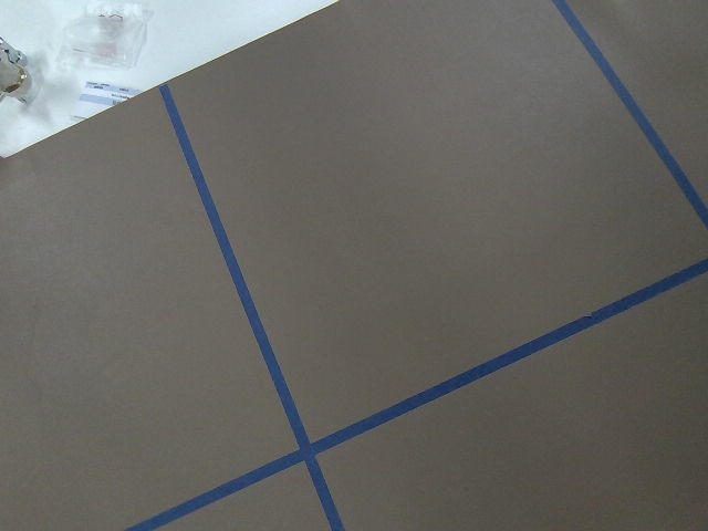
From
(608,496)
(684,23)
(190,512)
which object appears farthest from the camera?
(684,23)

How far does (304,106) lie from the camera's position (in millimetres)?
519

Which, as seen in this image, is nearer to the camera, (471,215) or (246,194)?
(471,215)

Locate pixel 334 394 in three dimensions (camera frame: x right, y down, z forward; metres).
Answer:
(-0.017, 0.112, 0.453)

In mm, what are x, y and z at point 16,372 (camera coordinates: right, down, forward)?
(-324, 100, 490)

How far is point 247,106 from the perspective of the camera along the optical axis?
52.7 centimetres

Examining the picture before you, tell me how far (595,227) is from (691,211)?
8.4 cm

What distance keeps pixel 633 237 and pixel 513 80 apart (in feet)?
0.612

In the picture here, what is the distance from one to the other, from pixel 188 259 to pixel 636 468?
43.2 cm

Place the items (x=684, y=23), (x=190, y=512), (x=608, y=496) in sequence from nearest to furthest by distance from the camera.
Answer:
(x=608, y=496), (x=190, y=512), (x=684, y=23)

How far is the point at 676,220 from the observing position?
0.453 m

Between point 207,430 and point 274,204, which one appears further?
point 274,204

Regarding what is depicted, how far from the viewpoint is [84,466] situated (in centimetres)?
46.3

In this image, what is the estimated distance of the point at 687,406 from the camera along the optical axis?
418 millimetres

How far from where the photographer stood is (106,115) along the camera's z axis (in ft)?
1.783

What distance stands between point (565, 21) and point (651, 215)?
0.211 metres

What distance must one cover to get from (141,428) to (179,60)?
0.451 m

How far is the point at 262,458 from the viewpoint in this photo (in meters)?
0.448

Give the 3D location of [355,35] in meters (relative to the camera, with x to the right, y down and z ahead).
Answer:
(0.002, -0.240, 0.531)

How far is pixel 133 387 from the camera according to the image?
0.474 meters

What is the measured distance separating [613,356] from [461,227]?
0.169 m

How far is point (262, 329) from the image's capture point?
474 mm
